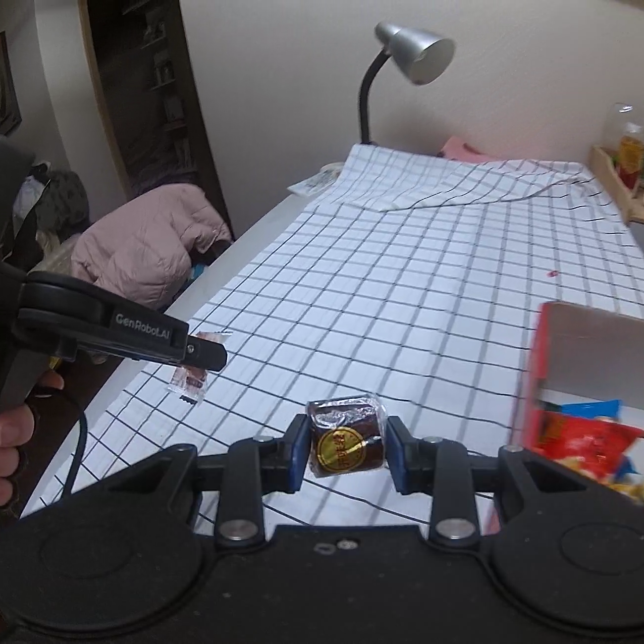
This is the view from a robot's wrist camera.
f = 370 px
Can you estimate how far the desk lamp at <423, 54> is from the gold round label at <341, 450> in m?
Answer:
0.760 m or so.
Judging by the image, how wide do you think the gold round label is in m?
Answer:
Close to 0.018 m.
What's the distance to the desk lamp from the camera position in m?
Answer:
It's 0.566 m away.
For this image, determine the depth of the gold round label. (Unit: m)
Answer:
0.132 m.
